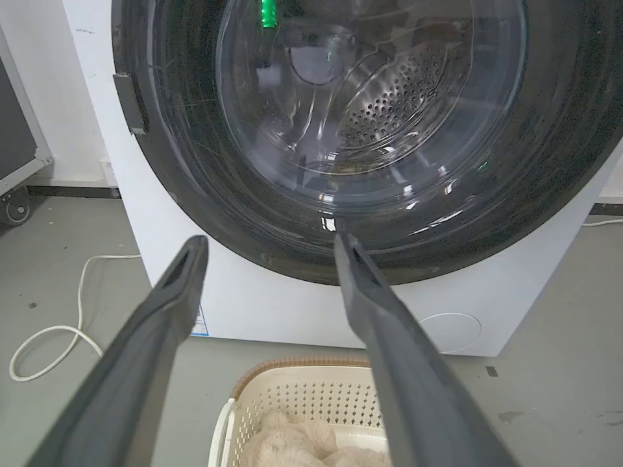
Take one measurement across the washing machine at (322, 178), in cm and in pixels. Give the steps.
Actual size ≈ 59.0 cm
Edges: (116, 178), (606, 178)
Size in the image = 606 - 116 = 490 px
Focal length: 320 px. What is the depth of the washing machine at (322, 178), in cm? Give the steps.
Depth = focal length × actual size / size in the image = 320 × 59.0 / 490 = 38.5 cm
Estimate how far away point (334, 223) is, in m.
0.40
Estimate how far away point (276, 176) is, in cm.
41.6
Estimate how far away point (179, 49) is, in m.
0.31
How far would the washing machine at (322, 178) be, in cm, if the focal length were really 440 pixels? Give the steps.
Depth = focal length × actual size / size in the image = 440 × 59.0 / 490 = 53.0 cm
